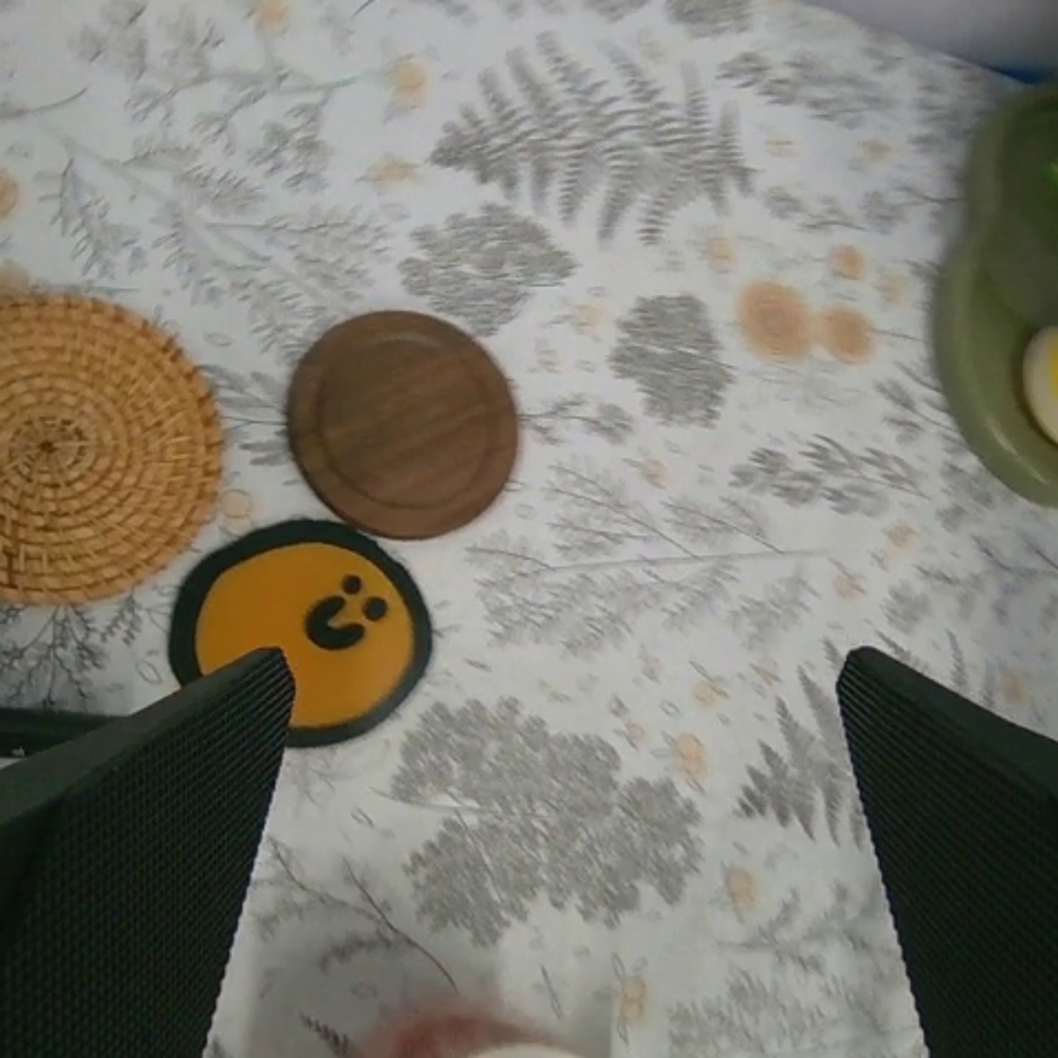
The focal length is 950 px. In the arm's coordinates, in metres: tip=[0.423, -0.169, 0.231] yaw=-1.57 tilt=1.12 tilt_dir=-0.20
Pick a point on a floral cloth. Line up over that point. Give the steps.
Floral cloth: at (638, 181)
Spot straight below the gripper: (346, 703)
Offset right in the picture: about 0.116 m
Offset up in the picture: about 0.234 m
Picture right, in the arm's axes = (cos(yaw), sin(yaw)) = (cos(-1.57), sin(-1.57)) = (0.001, -1.000)
Picture up, in the arm's axes = (-sin(yaw), cos(yaw)) = (1.000, 0.001)
Move = offset right * picture right + offset up * picture up = 0.116 * (0.001, -1.000) + 0.234 * (1.000, 0.001) = (0.234, -0.116) m
New position = tip + move = (0.423, -0.169) + (0.234, -0.116) = (0.657, -0.285) m
Length of the move = sqrt(0.234^2 + (-0.116)^2) = 0.261 m
Lined up before the move (within 0.02 m)? 0.261 >= 0.02, so no
